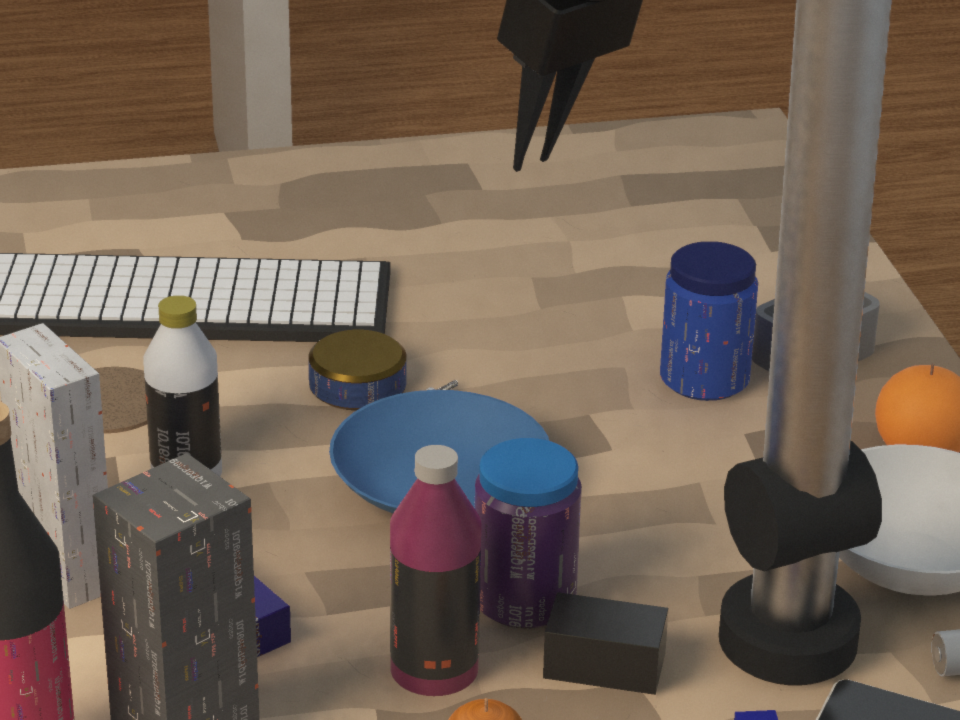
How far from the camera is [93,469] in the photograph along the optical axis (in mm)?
1806

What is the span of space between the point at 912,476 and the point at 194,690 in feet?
2.11

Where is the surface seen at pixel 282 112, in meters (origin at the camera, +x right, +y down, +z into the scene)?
(-0.315, -0.395, 3.899)

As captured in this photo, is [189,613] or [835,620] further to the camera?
[835,620]

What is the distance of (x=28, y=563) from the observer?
156.6 centimetres

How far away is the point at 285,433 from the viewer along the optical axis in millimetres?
2064

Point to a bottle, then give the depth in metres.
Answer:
(182, 388), 1.937 metres

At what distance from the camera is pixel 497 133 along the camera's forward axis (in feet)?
8.38

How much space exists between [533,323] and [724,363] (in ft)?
0.69

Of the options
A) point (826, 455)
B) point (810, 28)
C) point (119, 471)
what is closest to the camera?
point (810, 28)

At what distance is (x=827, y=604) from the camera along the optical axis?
70.31 inches

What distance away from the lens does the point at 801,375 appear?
5.506ft

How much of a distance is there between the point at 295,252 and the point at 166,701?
2.541ft

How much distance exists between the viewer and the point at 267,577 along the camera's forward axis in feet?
6.21

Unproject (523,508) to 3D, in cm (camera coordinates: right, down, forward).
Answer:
(3.2, 10.8, 178.3)

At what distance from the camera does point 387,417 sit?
80.44 inches

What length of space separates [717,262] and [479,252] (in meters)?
0.33

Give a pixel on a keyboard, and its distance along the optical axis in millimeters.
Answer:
(213, 282), 2252 millimeters

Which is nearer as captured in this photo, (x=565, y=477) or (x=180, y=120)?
(x=565, y=477)
